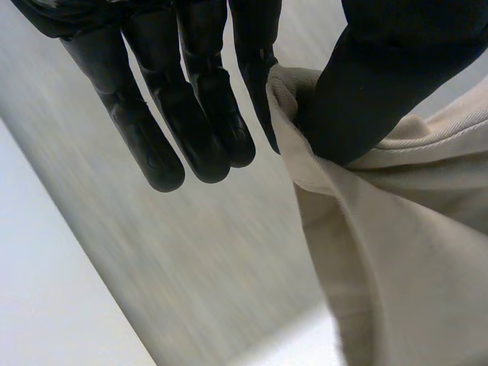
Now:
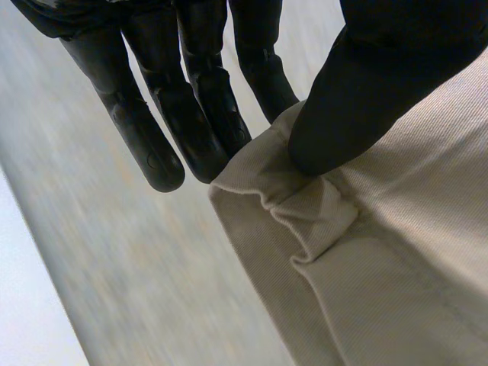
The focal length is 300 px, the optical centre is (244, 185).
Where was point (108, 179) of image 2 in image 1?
[108, 132]
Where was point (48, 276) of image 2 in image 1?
[68, 227]
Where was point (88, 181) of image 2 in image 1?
[90, 136]
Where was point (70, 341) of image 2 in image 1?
[95, 282]
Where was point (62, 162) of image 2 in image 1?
[64, 120]
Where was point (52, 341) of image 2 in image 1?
[78, 280]
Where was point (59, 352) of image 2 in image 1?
[85, 290]
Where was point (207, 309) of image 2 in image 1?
[216, 246]
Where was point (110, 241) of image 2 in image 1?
[119, 191]
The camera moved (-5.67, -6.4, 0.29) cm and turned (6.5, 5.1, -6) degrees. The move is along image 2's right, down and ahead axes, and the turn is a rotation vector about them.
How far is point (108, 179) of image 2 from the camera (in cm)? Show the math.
In image 1: (108, 132)
Lens distortion: small
Without the rotation = (108, 132) rotated by (-6.5, -5.1, 6) degrees = (82, 149)
Disparity in y = 149 - 179 = -30 px
Pixels from centre = 149 - 185 = -36 px
Depth = (focal length * move down - pixels from centre * move ahead) / disparity = (300 * (-6.4) - (-36) * 0.29) / (-30) = (-1920 - (-10.44)) / (-30) = -1909.56 / (-30) = 63.7 cm
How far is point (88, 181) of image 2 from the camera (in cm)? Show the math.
In image 1: (90, 136)
Lens distortion: small
Without the rotation = (90, 136) rotated by (-6.5, -5.1, 6) degrees = (62, 151)
Disparity in y = 151 - 181 = -30 px
Pixels from centre = 151 - 185 = -34 px
Depth = (focal length * move down - pixels from centre * move ahead) / disparity = (300 * (-6.4) - (-34) * 0.29) / (-30) = (-1920 - (-9.86)) / (-30) = -1910.14 / (-30) = 63.7 cm
